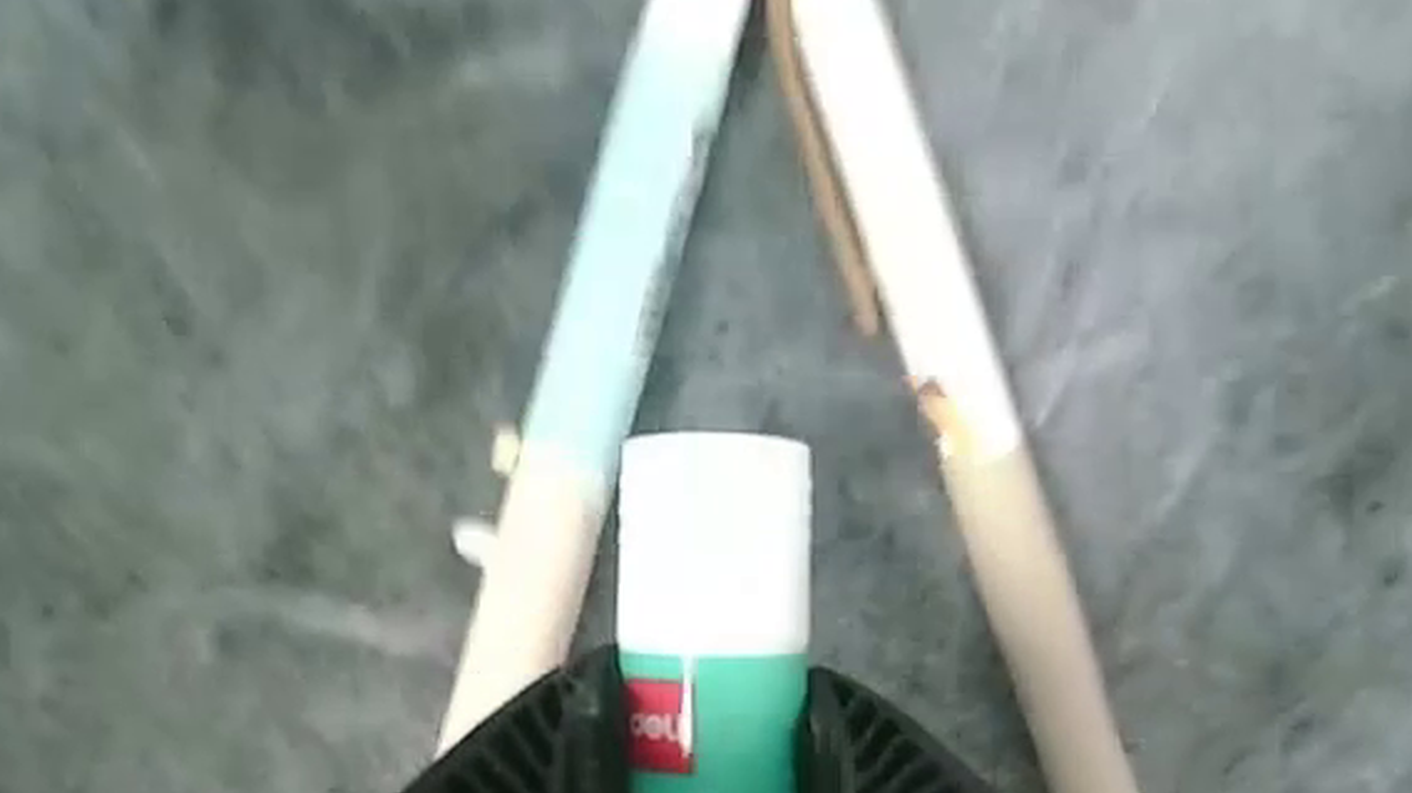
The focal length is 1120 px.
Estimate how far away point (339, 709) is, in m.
0.146
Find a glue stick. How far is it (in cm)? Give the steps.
Pixel: (709, 538)
Endpoints: (632, 771), (793, 773)
Span in the image = √((793 − 632)² + (773 − 771)²) = 161 px
Real span ≈ 1.7 cm
Distance from the camera = focal length × real span / span in the image = 1120 × 1.7 / 161 = 11.8 cm
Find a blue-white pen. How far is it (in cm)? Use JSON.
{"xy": [615, 289], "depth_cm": 13.3}
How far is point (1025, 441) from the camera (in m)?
0.146
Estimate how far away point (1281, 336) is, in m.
0.148
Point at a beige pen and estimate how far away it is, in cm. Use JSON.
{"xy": [923, 344], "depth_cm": 13.7}
